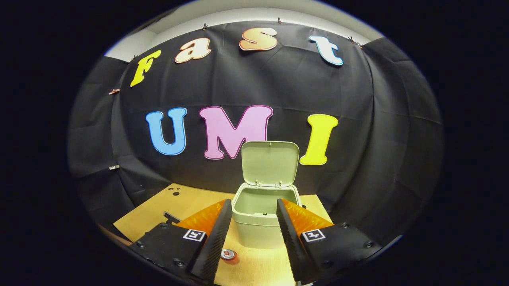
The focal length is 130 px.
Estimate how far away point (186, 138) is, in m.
0.619
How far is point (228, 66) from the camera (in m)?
0.487
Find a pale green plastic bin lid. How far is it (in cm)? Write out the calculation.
Position in the image: (269, 156)
Endpoints: (242, 163), (298, 164)
Size in pixels = √((298 − 242)² + (164 − 163)²) = 56 px
True size ≈ 19.4 cm
Distance = focal length × true size / size in pixels = 130 × 19.4 / 56 = 45.0 cm
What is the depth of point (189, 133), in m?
0.609
